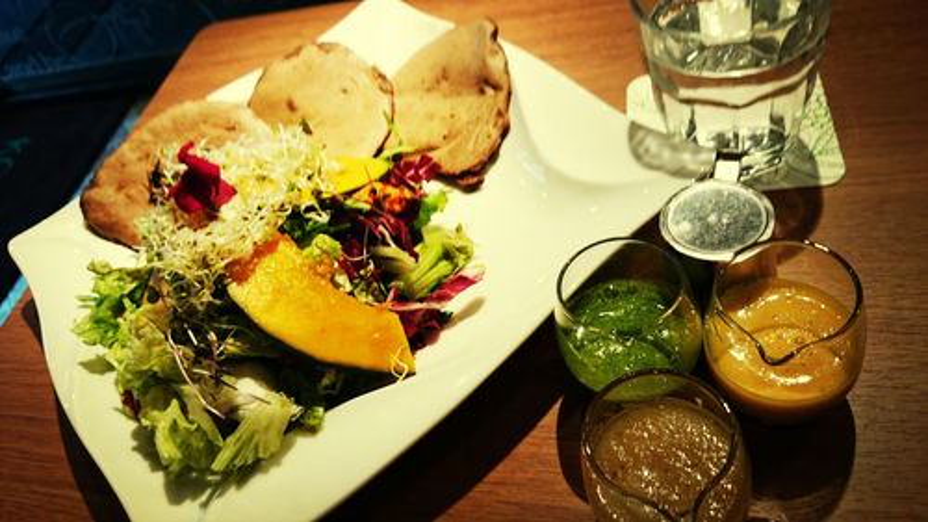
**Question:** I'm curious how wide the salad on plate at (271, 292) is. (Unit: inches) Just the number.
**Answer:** 6

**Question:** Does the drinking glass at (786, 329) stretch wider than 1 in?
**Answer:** yes

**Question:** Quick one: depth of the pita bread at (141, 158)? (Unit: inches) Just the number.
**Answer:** 23

